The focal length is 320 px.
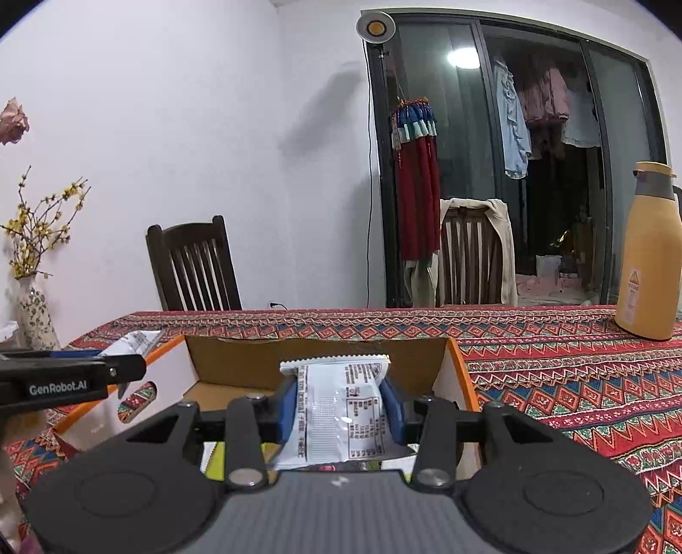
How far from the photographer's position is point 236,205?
1.374 m

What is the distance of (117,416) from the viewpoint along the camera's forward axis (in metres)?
0.240

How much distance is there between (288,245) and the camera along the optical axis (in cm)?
195.4

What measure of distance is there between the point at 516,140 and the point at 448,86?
72.8 centimetres

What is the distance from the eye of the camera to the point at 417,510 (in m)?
0.043

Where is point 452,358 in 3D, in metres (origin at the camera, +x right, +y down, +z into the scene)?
(0.104, 0.074, 0.276)

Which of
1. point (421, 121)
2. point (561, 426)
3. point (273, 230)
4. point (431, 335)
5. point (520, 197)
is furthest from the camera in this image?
point (520, 197)

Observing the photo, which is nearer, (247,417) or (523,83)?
(247,417)

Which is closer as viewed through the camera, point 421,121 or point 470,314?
point 470,314

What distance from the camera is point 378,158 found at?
167.7cm

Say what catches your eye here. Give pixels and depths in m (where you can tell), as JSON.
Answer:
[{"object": "tan thermos jug", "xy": [653, 251]}, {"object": "open orange cardboard box", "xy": [458, 363], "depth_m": 0.258}]

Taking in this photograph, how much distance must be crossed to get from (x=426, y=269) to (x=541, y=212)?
2.480m

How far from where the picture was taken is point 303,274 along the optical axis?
1981 millimetres

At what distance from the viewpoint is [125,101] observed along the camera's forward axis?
678 mm

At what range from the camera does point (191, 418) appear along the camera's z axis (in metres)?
0.075

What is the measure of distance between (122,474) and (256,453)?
31 millimetres

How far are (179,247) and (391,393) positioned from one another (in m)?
1.013

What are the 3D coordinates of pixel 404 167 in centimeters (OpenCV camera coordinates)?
(29.3, -51.5, 141.7)
